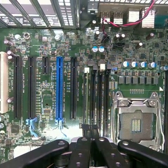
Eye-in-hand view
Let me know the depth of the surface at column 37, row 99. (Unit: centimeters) Maybe 20.7 cm.
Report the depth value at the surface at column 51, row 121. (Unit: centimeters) Estimated at 20.7 cm.
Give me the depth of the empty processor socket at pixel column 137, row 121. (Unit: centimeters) Its depth is about 20.9 cm.
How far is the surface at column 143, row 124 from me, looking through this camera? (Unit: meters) Looks like 0.209 m.
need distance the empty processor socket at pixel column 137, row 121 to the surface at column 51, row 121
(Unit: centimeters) About 13.1 cm.
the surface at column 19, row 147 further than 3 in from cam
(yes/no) Yes
